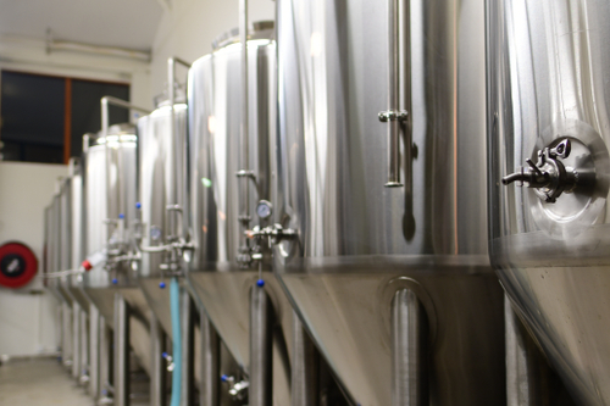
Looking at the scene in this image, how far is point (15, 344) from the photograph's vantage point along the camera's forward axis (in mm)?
8666

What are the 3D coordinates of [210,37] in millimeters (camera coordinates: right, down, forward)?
(-750, -1322, 5581)

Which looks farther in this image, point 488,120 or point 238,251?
point 238,251

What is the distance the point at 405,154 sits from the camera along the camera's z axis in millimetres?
1459

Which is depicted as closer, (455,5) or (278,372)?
(455,5)

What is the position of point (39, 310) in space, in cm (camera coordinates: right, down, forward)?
(-341, 140, 884)

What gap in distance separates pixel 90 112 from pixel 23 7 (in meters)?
1.69

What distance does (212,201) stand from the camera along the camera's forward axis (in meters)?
2.72

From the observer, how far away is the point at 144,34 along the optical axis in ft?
29.8

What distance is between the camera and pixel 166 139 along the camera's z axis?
12.4 feet

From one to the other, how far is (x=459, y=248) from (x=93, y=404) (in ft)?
15.8

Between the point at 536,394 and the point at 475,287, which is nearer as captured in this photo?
the point at 536,394

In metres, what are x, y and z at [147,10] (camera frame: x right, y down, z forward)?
(-1.88, -2.30, 8.40)

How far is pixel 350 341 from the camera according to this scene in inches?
65.7

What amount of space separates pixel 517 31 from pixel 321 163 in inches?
28.3

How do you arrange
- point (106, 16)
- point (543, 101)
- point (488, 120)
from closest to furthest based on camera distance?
point (543, 101), point (488, 120), point (106, 16)

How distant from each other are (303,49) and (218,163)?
101cm

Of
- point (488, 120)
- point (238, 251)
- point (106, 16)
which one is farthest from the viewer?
point (106, 16)

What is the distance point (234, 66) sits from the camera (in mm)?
2697

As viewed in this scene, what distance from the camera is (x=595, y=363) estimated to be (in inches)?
37.2

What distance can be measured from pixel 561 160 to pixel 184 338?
8.77ft

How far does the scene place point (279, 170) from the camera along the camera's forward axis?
76.4 inches

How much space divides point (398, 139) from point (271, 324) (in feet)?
3.58
